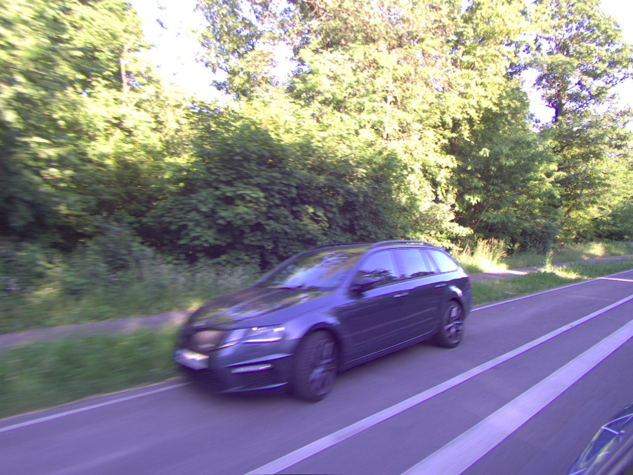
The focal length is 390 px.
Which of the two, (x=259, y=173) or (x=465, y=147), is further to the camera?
(x=465, y=147)

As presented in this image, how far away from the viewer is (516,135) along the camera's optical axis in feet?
65.2

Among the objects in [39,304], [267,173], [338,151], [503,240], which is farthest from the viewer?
[503,240]

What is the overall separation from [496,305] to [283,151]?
21.5ft

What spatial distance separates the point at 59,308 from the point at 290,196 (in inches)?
259

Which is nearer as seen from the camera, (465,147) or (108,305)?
(108,305)

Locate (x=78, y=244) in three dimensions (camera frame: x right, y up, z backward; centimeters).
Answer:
(-685, -19, -1101)

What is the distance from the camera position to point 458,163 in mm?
21976

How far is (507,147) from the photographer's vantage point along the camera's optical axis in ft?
64.7

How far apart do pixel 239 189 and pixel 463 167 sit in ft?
53.1

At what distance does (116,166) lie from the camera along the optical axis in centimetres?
1206

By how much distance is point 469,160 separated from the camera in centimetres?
2167

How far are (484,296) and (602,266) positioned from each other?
13269 mm

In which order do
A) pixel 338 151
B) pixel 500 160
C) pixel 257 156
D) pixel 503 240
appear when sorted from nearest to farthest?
pixel 257 156
pixel 338 151
pixel 500 160
pixel 503 240

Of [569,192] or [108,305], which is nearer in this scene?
[108,305]

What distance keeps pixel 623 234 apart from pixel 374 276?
173 ft

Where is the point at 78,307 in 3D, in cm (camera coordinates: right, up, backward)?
(-441, -125, -708)

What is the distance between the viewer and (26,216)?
745 centimetres

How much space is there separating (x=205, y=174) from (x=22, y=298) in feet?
16.0

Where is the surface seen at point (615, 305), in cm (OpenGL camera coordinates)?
(645, -141, -881)

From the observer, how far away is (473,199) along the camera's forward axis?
23.4 m

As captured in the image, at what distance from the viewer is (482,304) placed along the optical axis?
8999 millimetres

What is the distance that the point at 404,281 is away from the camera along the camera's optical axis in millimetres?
4812
